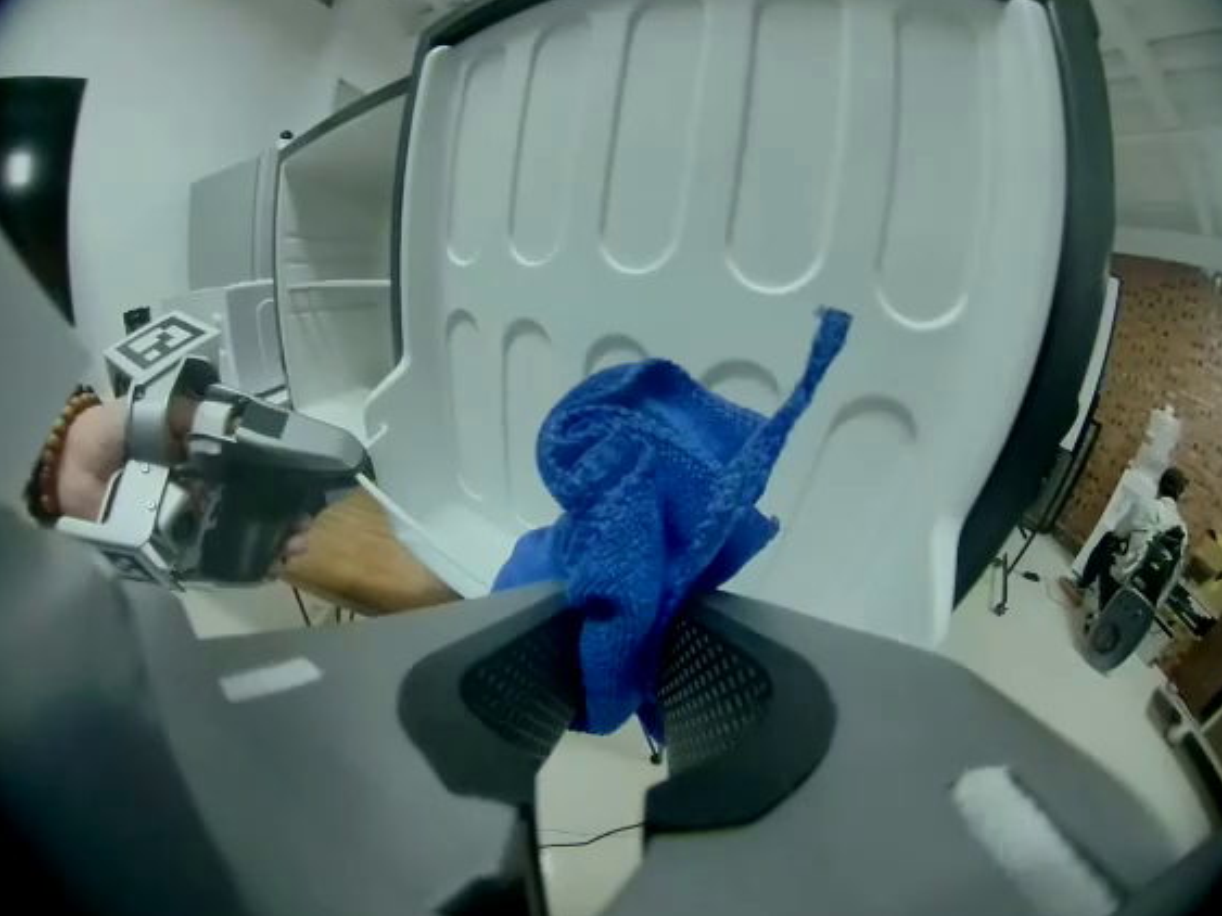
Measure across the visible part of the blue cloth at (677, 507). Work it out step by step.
Physical size ~ 7.5 cm
Edges: (537, 457), (768, 540)
Size in the image = sqrt((768 - 537)**2 + (540 - 457)**2) = 245 px
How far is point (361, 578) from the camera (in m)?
0.252
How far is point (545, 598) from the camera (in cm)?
8.2
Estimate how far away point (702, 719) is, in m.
0.072
